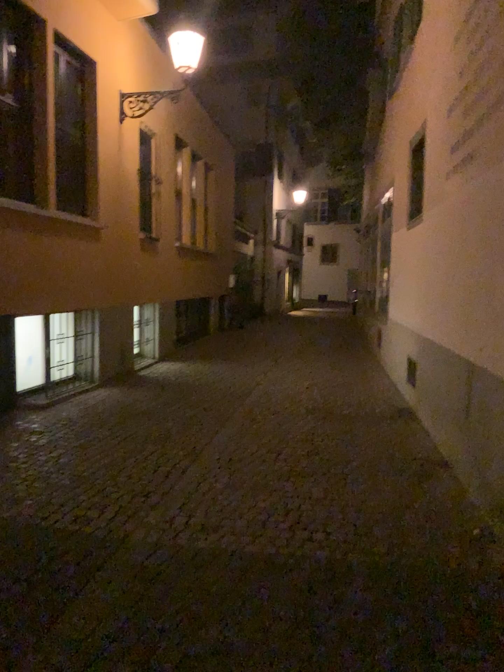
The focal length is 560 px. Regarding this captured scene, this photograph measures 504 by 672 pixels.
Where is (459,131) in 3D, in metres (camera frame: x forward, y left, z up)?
(4.18, -1.56, 1.48)

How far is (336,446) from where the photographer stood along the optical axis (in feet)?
16.4

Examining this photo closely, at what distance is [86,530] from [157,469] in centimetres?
104

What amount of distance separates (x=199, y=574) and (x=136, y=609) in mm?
401

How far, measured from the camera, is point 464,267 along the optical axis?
13.3ft

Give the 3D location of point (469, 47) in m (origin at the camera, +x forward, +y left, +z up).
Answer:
(3.98, -1.56, 2.01)

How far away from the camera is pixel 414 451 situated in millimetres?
4801

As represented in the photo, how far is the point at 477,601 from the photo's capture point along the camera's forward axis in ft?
8.53

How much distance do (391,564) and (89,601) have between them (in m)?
1.55

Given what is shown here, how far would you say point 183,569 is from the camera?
295 cm

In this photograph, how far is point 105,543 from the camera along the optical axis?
126 inches

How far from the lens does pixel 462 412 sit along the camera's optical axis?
13.3 ft

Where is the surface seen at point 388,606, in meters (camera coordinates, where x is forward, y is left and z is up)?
(2.59, -0.64, -1.29)

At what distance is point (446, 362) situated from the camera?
443 cm

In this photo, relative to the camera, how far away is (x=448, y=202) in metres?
4.43

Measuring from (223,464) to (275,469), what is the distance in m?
0.43

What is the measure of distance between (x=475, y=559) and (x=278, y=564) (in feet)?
3.42
